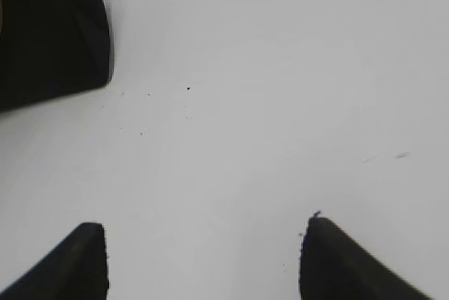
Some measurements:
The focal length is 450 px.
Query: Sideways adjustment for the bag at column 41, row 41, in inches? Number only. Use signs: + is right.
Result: -6.1
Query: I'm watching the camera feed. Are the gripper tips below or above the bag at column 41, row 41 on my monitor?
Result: below
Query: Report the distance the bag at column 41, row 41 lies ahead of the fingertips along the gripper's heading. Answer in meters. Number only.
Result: 0.362
